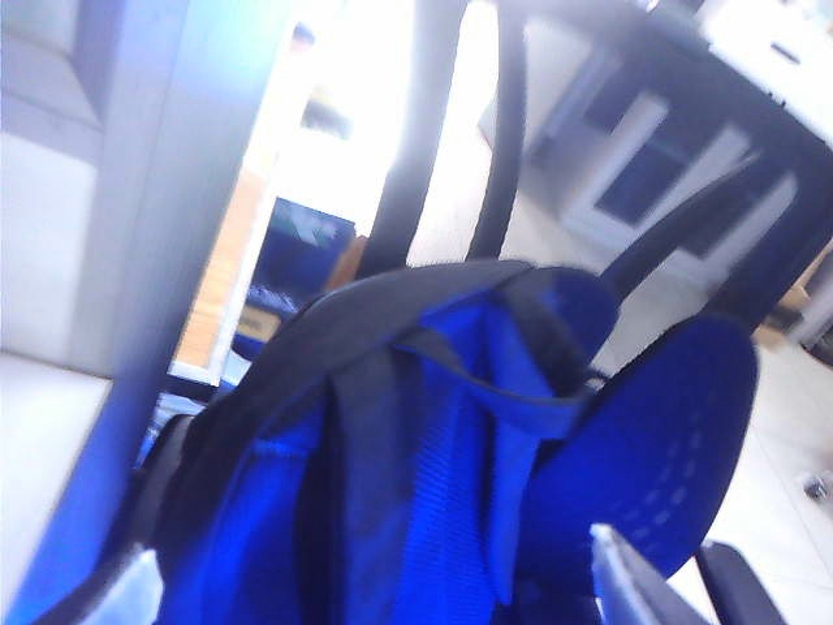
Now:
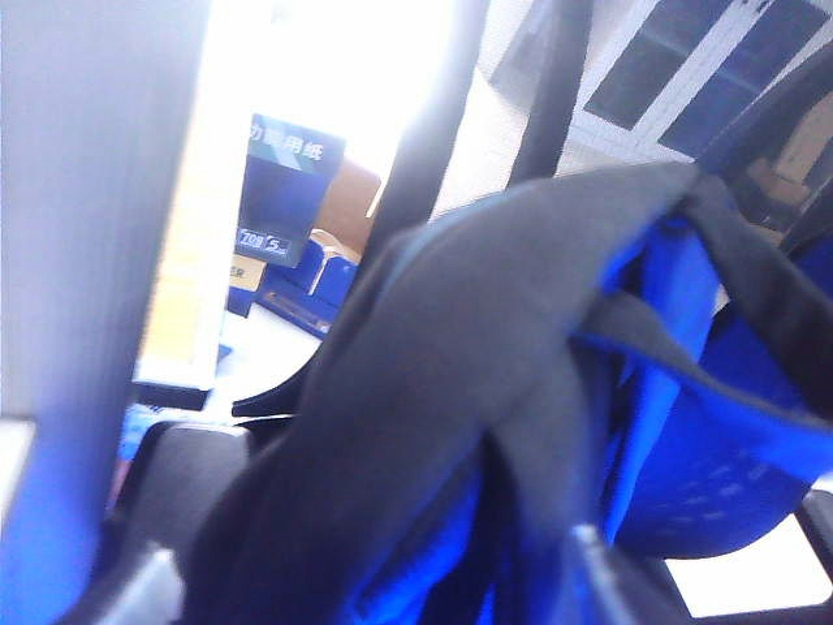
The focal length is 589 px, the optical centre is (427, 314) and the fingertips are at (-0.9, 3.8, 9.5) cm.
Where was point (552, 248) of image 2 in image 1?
[386, 302]
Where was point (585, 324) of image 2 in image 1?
[397, 340]
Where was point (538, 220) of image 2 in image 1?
[386, 288]
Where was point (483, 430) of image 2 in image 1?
[325, 375]
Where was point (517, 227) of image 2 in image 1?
[373, 291]
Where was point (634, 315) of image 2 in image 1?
[430, 339]
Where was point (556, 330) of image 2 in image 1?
[377, 339]
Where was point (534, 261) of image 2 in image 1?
[373, 307]
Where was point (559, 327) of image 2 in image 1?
[379, 338]
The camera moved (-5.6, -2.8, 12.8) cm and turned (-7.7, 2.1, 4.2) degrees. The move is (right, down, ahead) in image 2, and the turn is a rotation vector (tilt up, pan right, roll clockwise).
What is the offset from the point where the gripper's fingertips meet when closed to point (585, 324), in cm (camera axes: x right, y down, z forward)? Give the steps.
Same point in image 1: (397, 340)
Lens distortion: small
With the camera's turn undone = (397, 340) rotated by (7.7, -2.1, -4.2) degrees = (374, 264)
Shift in x = 374 - 585 = -211 px
Pixels from centre = 374 - 427 = -53 px
Depth = (focal length * move right - pixels from centre * move ahead) / shift = (589 * (-5.6) - (-53) * 12.8) / (-211) = (-3298.4 - (-678.4)) / (-211) = -2620 / (-211) = 12.4 cm
Right of the camera = (x - centre x) * depth / focal length = (585 - 427) * 12.4 / 589 = 3.3 cm
Down from the camera = (y - centre y) * depth / focal length = (324 - 314) * 12.4 / 589 = 0.2 cm
From the fingertips = (right, down, depth) - fingertips = (3.3, 0.2, 12.4) - (-0.9, 3.8, 9.5) = (4.2, -3.6, 2.9) cm
Is that point where the fingertips would close? no
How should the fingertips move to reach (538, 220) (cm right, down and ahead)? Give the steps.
Same point in image 1: (386, 288)
Lens distortion: small
With the camera's turn undone = (386, 288) rotated by (7.7, -2.1, -4.2) degrees = (359, 212)
Shift in x = 359 - 538 = -179 px
Pixels from centre = 359 - 427 = -68 px
Depth = (focal length * move right - pixels from centre * move ahead) / shift = (589 * (-5.6) - (-68) * 12.8) / (-179) = (-3298.4 - (-870.4)) / (-179) = -2428 / (-179) = 13.6 cm
Right of the camera = (x - centre x) * depth / focal length = (538 - 427) * 13.6 / 589 = 2.6 cm
Down from the camera = (y - centre y) * depth / focal length = (220 - 314) * 13.6 / 589 = -2.2 cm
From the fingertips = (right, down, depth) - fingertips = (2.6, -2.2, 13.6) - (-0.9, 3.8, 9.5) = (3.5, -6.0, 4.1) cm
Is that point where the fingertips would close? no
